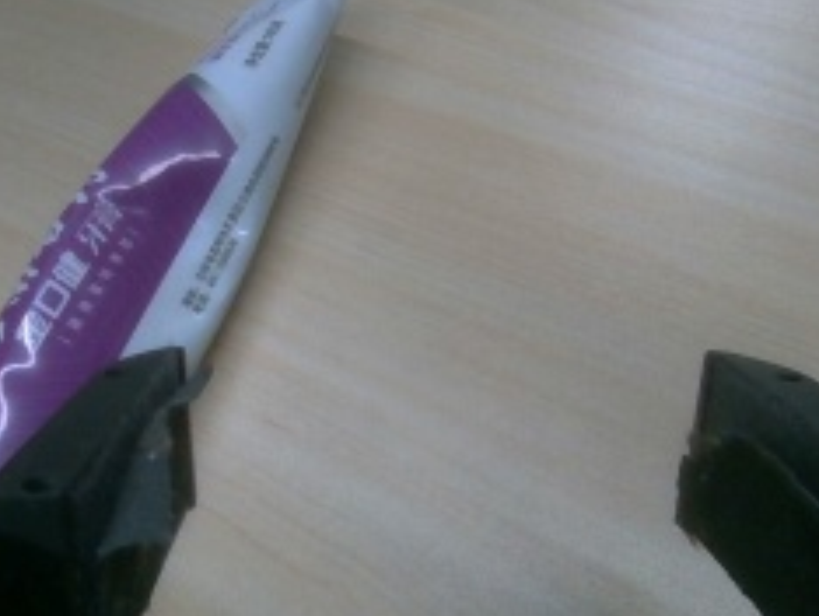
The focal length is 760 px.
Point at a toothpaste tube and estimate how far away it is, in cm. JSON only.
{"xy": [131, 281], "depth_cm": 14.5}
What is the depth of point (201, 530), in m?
0.143
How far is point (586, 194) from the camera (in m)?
0.180
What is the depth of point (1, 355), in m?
0.131
